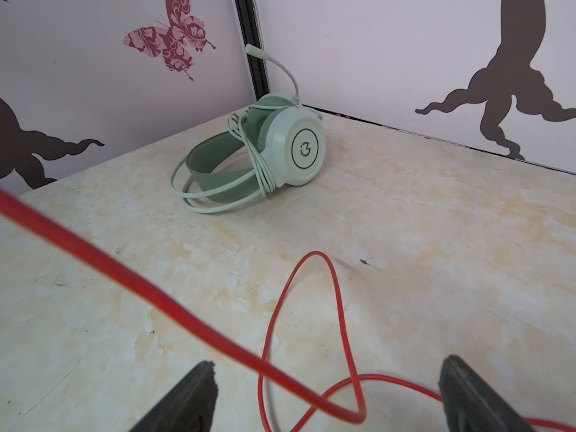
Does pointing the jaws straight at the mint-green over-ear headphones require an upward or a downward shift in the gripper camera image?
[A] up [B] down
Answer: A
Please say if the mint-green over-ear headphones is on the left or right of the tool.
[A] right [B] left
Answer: B
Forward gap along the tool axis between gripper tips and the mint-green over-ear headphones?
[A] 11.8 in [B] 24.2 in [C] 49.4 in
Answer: A
